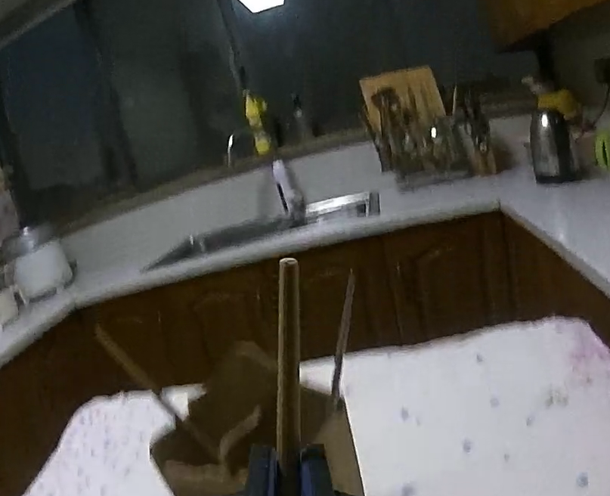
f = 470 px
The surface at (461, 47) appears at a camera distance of 179.0 cm.
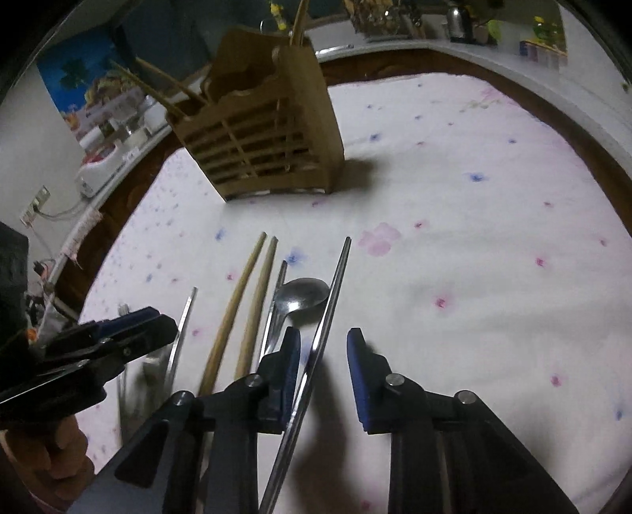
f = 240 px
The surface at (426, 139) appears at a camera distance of 22.4 cm.
